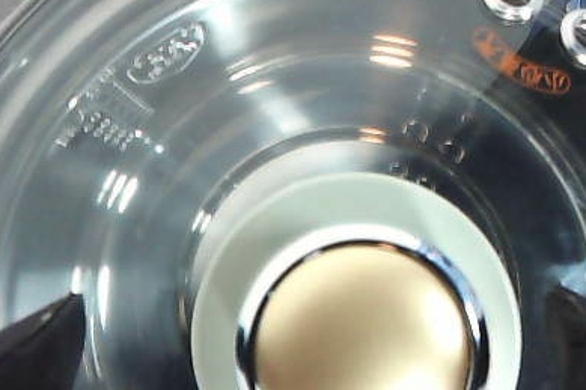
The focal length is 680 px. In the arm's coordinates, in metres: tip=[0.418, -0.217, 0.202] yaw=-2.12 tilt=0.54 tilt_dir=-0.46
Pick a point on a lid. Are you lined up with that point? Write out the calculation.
Lid: pixel (321, 190)
Spot straight below the gripper: (316, 312)
Offset right in the image: about 0.001 m
Offset up in the image: about 0.024 m
Image right, in the arm's axes = (cos(yaw), sin(yaw)) = (cos(-2.12), sin(-2.12)) = (-0.522, -0.853)
Image up, in the arm's axes = (-sin(yaw), cos(yaw)) = (0.853, -0.522)
Move = offset right * image right + offset up * image up = 0.001 * (-0.522, -0.853) + 0.024 * (0.853, -0.522) = (0.020, -0.013) m
New position = tip + move = (0.418, -0.217) + (0.020, -0.013) = (0.438, -0.230) m
Length of the move = sqrt(0.020^2 + (-0.013)^2) = 0.024 m
Lined up (within 0.02 m)? 0.024 >= 0.02, so no
